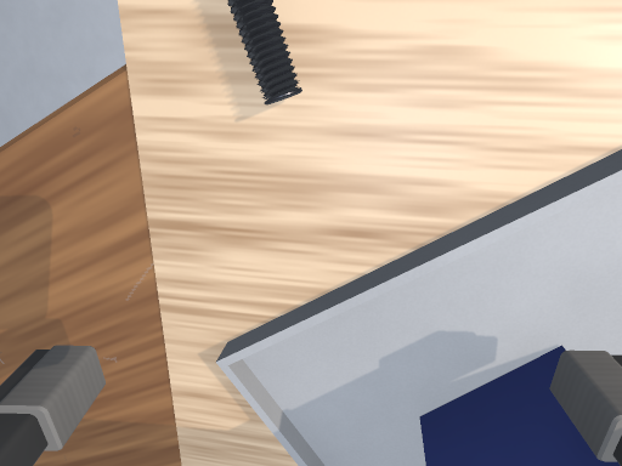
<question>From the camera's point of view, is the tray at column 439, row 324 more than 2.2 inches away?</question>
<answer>Yes.</answer>
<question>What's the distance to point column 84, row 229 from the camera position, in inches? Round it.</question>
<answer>5</answer>
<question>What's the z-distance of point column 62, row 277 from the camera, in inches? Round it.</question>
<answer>5</answer>
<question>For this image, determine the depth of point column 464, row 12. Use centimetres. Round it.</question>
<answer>9</answer>
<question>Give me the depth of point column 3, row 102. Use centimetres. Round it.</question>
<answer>99</answer>
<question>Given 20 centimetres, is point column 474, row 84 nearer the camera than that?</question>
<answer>Yes.</answer>
